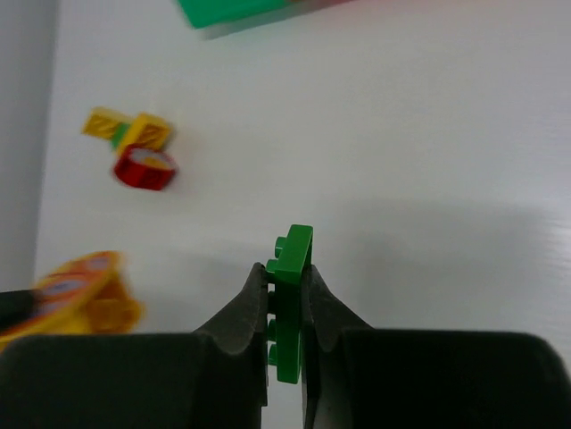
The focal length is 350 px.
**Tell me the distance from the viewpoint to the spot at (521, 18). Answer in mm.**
233 millimetres

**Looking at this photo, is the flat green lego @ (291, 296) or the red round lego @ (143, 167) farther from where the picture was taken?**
the red round lego

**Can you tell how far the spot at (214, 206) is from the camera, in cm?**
37.8 centimetres

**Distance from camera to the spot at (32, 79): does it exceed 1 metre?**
no

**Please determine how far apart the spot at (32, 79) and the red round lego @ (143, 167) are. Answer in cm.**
48.4 centimetres

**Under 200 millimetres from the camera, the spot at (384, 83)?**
no

